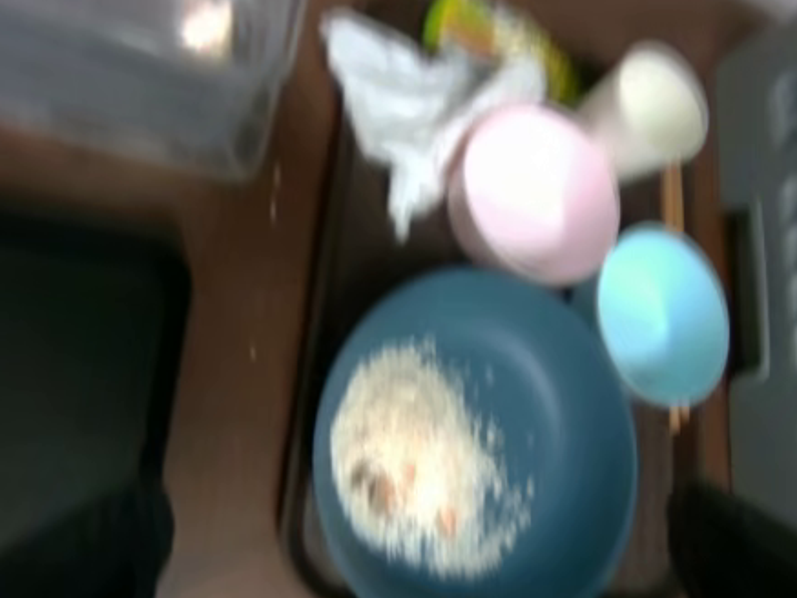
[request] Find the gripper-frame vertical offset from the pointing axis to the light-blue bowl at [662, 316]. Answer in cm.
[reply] down by 13.9 cm
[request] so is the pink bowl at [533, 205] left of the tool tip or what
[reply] no
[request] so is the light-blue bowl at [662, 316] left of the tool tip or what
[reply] no
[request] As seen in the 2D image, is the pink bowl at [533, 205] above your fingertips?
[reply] yes
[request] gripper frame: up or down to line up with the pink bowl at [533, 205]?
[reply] down
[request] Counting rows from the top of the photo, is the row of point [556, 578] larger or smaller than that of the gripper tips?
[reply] larger
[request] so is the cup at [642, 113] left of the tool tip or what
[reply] no
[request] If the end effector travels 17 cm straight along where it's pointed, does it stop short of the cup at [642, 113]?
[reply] yes
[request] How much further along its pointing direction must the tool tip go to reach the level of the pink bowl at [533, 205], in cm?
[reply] 34.9 cm
